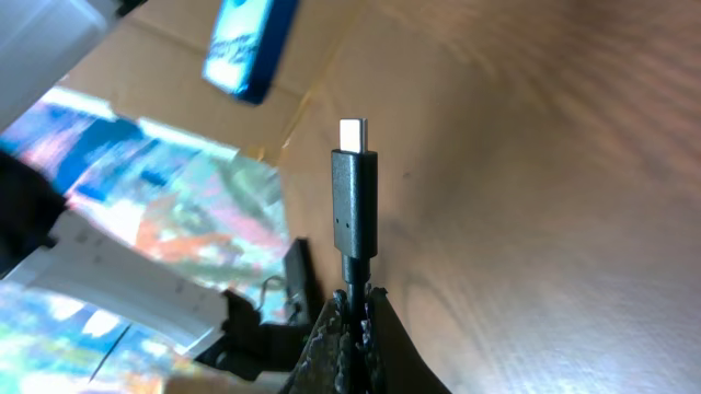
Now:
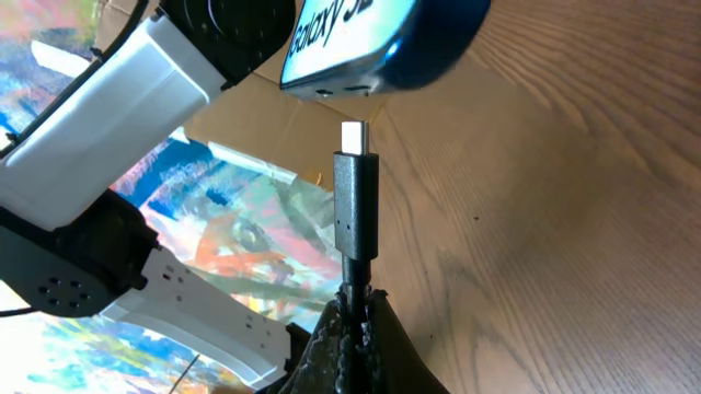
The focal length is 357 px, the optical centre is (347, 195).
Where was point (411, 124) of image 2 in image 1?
[348, 91]
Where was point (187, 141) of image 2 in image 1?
[114, 119]
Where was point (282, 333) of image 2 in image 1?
[217, 297]
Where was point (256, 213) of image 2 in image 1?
[198, 194]
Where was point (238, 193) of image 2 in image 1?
[176, 172]
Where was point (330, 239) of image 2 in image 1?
[278, 216]
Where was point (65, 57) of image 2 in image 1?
out of view
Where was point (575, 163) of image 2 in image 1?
[490, 112]
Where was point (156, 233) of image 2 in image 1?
[65, 199]
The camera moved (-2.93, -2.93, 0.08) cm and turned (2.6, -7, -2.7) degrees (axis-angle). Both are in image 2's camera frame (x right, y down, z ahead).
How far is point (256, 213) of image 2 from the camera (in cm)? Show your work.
Same point in image 1: (198, 194)
Lens distortion: small
With the camera's turn undone = (198, 194) rotated by (-2.6, 7, 2.7) degrees = (247, 204)
Parallax in x = 247 - 256 = -9 px, too small to triangulate
Depth by eye ~ 102.3 cm
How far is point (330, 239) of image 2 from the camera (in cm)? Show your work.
Same point in image 1: (278, 216)
Lens distortion: small
With the camera's turn undone = (278, 216) rotated by (-2.6, 7, 2.7) degrees = (321, 230)
Parallax in x = 321 - 330 = -9 px, too small to triangulate
Depth by eye ~ 110.7 cm
